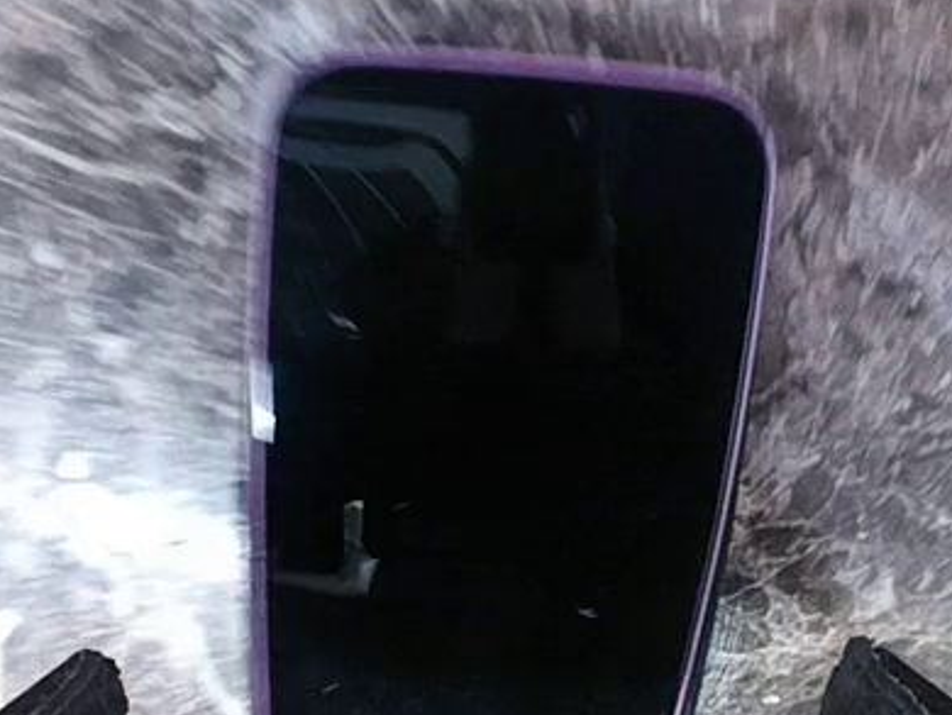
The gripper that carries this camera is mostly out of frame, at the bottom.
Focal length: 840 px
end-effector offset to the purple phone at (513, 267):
right: 0.4 centimeters; up: 4.1 centimeters; forward: 4.2 centimeters
